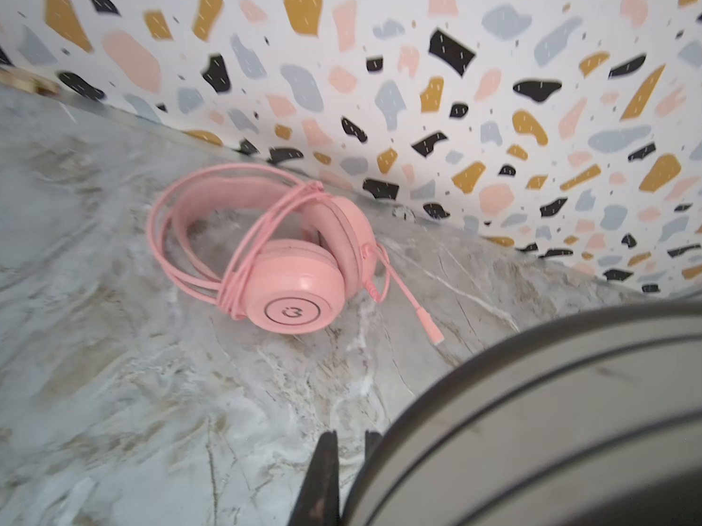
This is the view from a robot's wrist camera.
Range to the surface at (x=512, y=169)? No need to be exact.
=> 445 millimetres
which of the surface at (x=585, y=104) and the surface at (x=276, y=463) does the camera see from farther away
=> the surface at (x=585, y=104)
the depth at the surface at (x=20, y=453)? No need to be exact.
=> 233 millimetres
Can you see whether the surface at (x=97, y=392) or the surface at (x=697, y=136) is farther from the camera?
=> the surface at (x=697, y=136)
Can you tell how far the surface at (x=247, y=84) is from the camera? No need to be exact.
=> 382 millimetres
